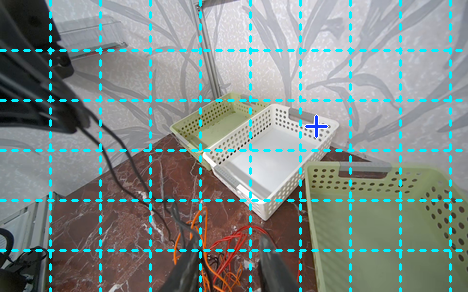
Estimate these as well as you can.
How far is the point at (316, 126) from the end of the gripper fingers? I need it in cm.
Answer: 45
